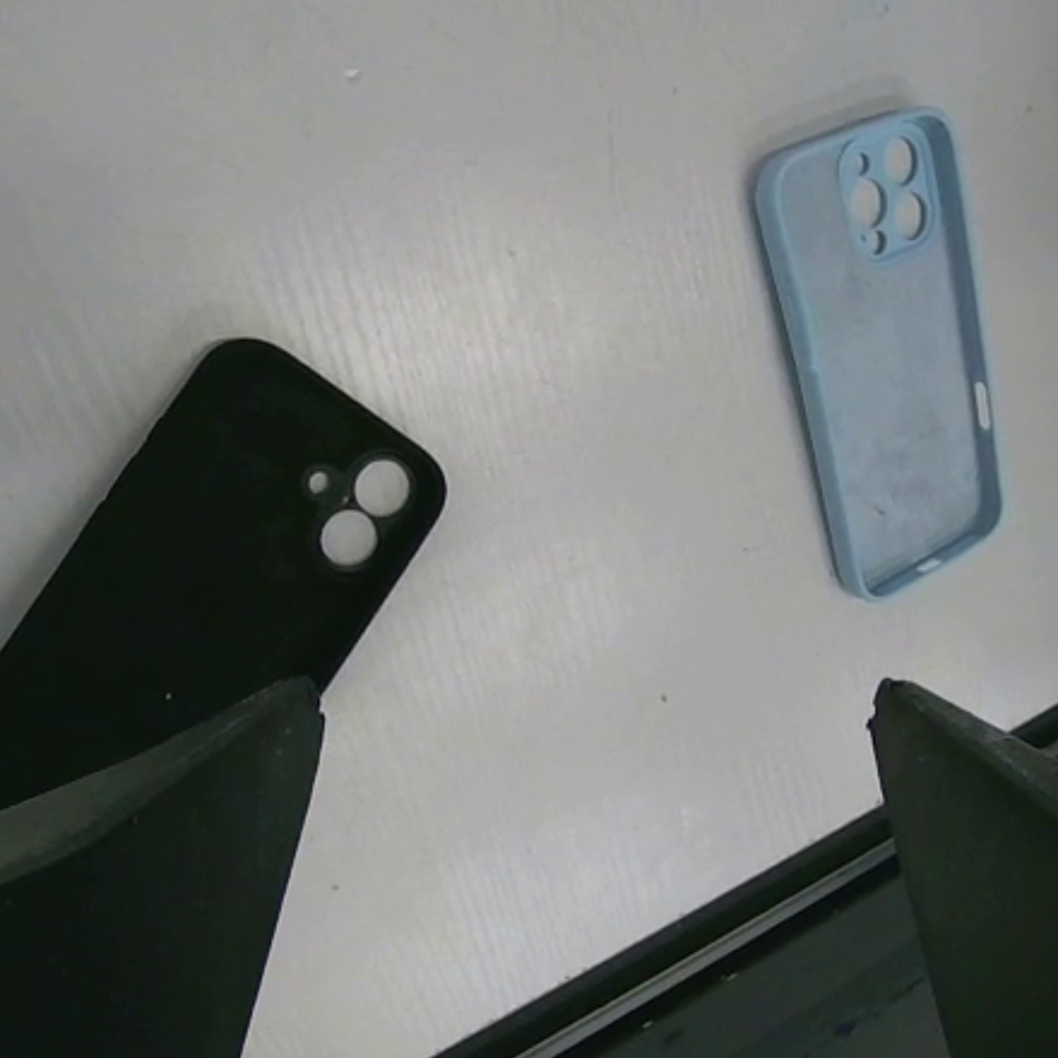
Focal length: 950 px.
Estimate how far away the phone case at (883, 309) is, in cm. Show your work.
Real size ≈ 16.9 cm
Edge pixels: (845, 130), (939, 564)
Size in the image = sqrt((939 - 845)^2 + (564 - 130)^2) = 444 px
Distance from the camera = focal length * real size / size in the image = 950 * 16.9 / 444 = 36.2 cm
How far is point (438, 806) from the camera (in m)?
0.308
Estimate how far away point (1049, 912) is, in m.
0.091
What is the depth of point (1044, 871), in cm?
9.2
